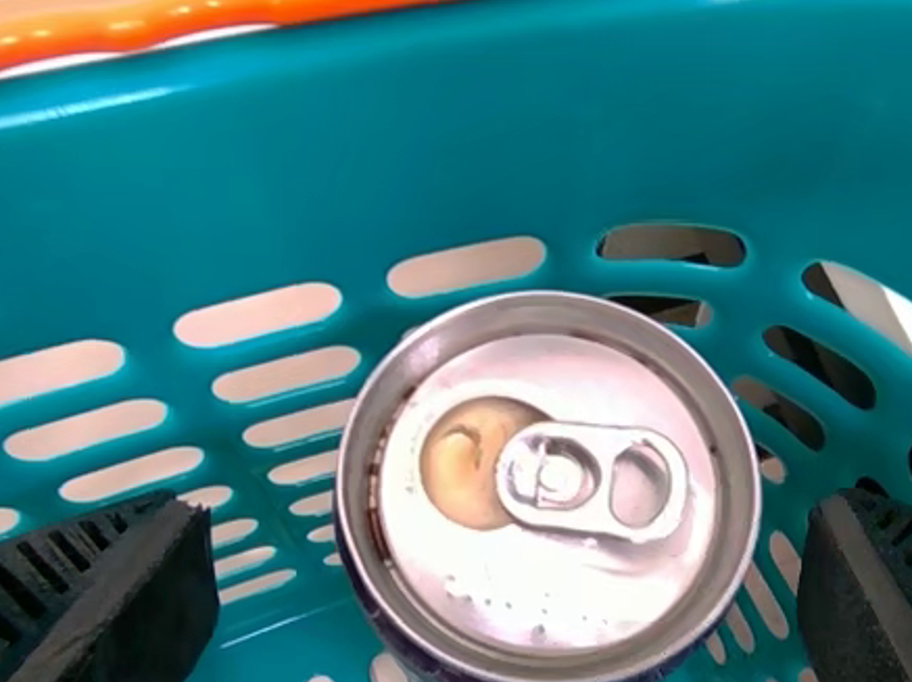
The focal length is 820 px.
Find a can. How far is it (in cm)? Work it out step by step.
Location: (547, 476)
Edge pixels: (361, 600), (733, 401)
Size in the image = √((733 - 361)² + (600 - 401)²) = 422 px
Physical size ≈ 5.6 cm
Depth = focal length · physical size / size in the image = 820 · 5.6 / 422 = 10.9 cm
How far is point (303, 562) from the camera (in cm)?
21.6
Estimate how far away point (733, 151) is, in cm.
11.7
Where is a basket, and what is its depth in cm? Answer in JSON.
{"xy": [134, 230], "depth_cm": 10.4}
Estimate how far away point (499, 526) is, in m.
0.11
